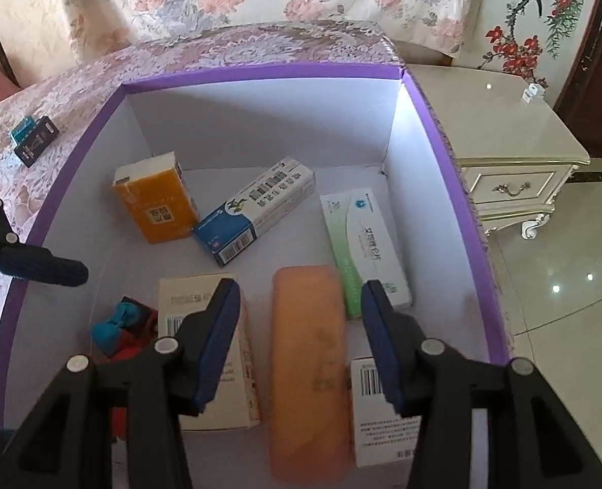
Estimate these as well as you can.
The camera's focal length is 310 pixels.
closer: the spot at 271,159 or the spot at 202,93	spot at 202,93
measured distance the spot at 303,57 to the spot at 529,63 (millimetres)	1018
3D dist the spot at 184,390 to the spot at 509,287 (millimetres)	1180
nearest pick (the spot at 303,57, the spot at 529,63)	spot at 303,57
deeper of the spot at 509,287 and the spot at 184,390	spot at 509,287
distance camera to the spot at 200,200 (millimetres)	283
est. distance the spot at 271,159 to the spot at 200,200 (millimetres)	78
